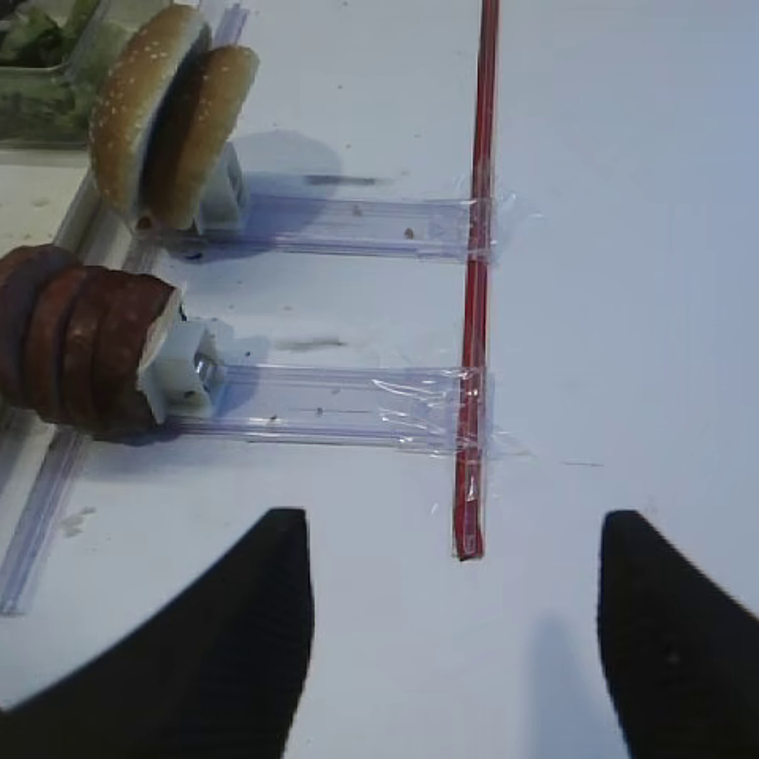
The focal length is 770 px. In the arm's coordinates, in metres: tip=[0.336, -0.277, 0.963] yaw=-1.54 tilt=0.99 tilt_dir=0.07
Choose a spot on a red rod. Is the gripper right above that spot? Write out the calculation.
Red rod: pixel (476, 285)
Spot straight below the gripper: (485, 741)
Error right in the image ≈ 0.001 m
Error up in the image ≈ 0.191 m
Image right, in the arm's axes = (cos(yaw), sin(yaw)) = (cos(-1.54), sin(-1.54)) = (0.031, -1.000)
Image up, in the arm's axes = (-sin(yaw), cos(yaw)) = (1.000, 0.031)
Move = error right × image right + error up × image up = 0.001 × (0.031, -1.000) + 0.191 × (1.000, 0.031) = (0.191, 0.005) m
Goal = tip + move = (0.336, -0.277) + (0.191, 0.005) = (0.527, -0.272) m
Length of the move = √(0.191² + 0.005²) = 0.191 m
Lined up (within 0.02 m)? 0.191 ≥ 0.02, so no
